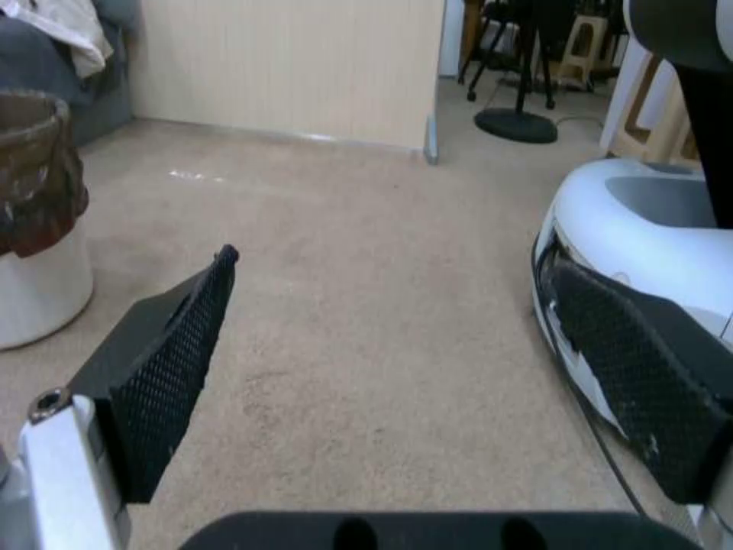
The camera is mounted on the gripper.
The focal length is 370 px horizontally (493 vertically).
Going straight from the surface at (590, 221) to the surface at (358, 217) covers 54.9 centimeters.
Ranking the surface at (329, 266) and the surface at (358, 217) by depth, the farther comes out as the surface at (358, 217).
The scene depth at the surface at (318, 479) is 43.5 centimeters.
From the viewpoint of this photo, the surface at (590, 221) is 54.1 centimeters away.
